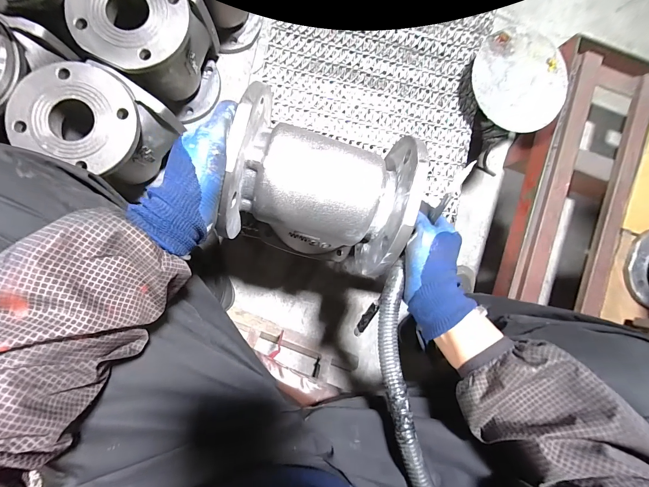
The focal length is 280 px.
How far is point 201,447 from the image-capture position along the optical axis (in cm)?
25.2

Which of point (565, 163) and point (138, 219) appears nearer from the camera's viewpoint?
point (138, 219)

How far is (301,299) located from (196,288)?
0.353 meters

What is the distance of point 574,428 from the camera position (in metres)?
0.198

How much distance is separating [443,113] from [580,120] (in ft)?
1.139

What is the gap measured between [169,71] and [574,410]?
700mm

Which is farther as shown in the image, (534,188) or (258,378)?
(534,188)

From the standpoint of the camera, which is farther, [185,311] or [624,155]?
[624,155]

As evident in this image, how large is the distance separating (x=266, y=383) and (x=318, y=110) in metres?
0.416

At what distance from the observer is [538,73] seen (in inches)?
18.13

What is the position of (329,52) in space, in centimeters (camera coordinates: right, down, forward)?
(0.9, -32.0, 47.3)

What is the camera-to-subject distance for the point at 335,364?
24.94 inches

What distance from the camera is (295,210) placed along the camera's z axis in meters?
0.308

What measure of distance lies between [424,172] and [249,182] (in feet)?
0.606

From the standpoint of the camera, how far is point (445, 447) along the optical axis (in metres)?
0.282

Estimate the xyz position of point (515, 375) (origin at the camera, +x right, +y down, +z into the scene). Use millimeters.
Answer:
(152, 105, 225)

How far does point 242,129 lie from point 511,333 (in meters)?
0.383

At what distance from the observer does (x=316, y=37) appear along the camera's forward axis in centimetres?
47.0

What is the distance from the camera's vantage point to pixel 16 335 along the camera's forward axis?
16.8 cm

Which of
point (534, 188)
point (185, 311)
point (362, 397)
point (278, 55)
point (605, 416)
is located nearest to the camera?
point (605, 416)

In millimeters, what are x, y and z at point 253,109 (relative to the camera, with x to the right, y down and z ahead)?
(-69, -130, 275)

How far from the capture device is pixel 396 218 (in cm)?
30.1

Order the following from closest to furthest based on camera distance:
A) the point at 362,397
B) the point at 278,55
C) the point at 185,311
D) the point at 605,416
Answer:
the point at 605,416
the point at 185,311
the point at 362,397
the point at 278,55
